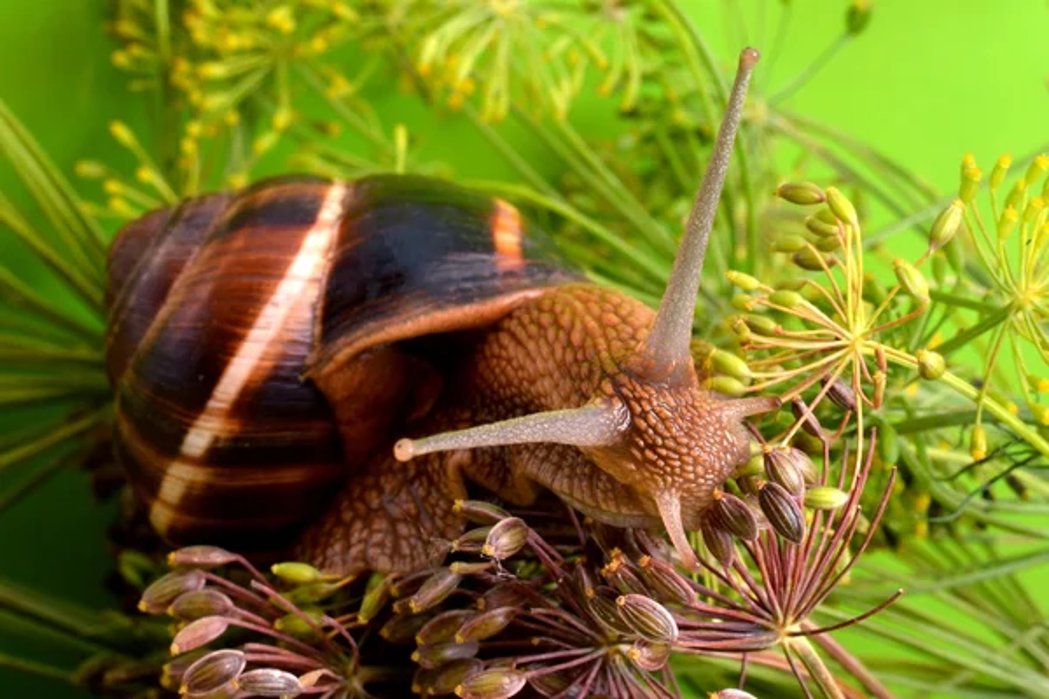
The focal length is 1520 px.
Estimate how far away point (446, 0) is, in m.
0.121
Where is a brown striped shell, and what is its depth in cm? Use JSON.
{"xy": [292, 338], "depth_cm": 10.2}
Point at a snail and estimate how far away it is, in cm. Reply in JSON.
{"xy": [401, 369], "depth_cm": 10.7}
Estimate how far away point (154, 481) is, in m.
0.105
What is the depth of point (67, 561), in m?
0.136
